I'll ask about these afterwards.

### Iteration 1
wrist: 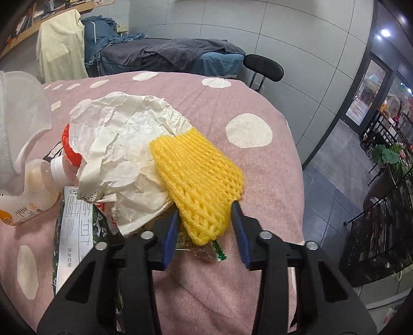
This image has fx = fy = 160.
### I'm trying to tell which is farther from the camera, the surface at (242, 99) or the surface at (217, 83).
the surface at (217, 83)

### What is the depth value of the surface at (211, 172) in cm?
13.1 cm


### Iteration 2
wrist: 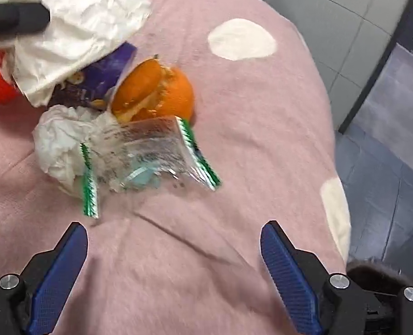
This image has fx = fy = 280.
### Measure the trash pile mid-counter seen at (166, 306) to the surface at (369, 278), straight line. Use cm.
38.4 cm

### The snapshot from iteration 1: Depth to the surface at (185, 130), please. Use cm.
16.2 cm

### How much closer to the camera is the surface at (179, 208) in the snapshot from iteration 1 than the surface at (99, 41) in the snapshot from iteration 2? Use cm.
3.1 cm


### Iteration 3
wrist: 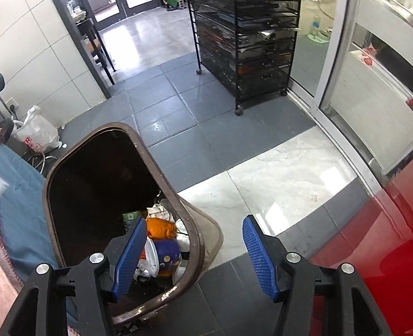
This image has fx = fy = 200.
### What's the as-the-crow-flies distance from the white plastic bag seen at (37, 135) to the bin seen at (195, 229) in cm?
129.8 cm

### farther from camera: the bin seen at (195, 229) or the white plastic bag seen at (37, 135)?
the white plastic bag

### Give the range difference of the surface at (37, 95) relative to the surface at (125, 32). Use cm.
-148.8 cm

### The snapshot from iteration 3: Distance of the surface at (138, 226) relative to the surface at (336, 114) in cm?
106.7 cm

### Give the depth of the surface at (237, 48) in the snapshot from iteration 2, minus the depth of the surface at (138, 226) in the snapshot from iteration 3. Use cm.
15.1 cm

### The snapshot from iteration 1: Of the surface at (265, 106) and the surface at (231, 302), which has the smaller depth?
the surface at (231, 302)

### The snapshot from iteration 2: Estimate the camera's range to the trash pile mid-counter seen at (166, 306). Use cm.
11.4 cm

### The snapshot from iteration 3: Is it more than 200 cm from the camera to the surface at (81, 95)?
no

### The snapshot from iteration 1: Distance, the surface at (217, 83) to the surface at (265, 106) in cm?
12.1 cm

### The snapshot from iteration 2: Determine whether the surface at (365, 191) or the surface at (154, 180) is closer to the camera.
the surface at (154, 180)

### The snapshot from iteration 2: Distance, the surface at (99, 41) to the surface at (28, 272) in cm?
12.5 cm

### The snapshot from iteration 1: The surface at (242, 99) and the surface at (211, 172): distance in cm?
20.9 cm

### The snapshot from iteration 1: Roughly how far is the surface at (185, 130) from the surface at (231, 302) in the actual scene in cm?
16.4 cm

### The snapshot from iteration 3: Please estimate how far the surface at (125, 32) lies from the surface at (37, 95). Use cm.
222.5 cm

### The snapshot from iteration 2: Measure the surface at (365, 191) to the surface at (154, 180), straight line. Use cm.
124.5 cm

